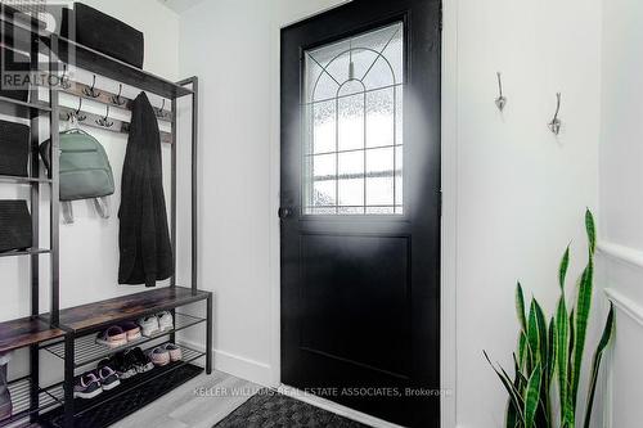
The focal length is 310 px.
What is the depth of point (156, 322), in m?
1.910
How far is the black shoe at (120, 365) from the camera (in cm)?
187.7
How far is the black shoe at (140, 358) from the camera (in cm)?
196.0
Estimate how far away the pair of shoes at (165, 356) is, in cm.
208.0
